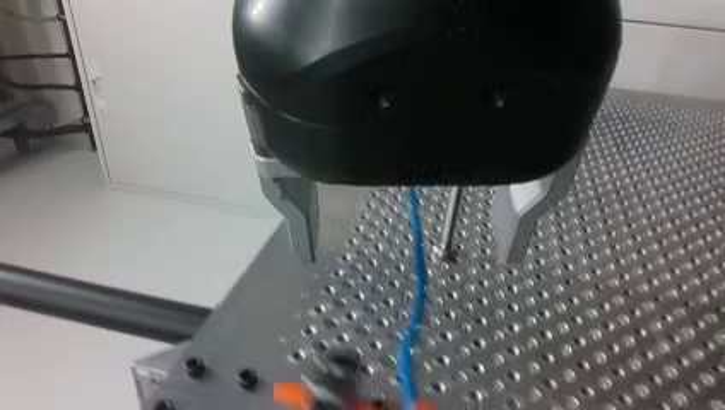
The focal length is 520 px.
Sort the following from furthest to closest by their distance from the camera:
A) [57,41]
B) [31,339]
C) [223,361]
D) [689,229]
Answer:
1. [57,41]
2. [31,339]
3. [689,229]
4. [223,361]

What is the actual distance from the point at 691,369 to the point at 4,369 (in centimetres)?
133.0

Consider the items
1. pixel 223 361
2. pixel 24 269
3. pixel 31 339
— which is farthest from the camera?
pixel 31 339

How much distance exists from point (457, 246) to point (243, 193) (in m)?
1.348

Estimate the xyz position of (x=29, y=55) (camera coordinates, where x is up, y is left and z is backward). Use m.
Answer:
(0.559, 1.169, -1.806)

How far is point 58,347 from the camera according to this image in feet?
3.982

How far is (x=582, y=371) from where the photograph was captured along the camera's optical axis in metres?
0.300

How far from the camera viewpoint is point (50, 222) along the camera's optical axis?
159.5cm

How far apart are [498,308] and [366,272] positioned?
9.2cm

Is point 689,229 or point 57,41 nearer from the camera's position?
point 689,229

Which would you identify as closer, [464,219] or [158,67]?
[464,219]

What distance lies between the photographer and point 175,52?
144.8 cm

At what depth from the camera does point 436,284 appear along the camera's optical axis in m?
0.363

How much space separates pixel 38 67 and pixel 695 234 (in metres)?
2.089

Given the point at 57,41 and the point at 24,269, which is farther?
the point at 57,41

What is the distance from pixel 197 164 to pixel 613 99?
1.260 metres

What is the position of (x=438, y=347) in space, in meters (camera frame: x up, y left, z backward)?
(-0.078, -0.042, -0.308)

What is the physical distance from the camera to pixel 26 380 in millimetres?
1135

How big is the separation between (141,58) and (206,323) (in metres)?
1.394

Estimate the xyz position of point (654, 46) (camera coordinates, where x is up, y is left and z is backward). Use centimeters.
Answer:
(37.3, -63.0, -114.6)

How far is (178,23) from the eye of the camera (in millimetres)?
1398

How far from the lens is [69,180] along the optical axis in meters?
1.811

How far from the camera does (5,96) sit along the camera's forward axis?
72.49 inches
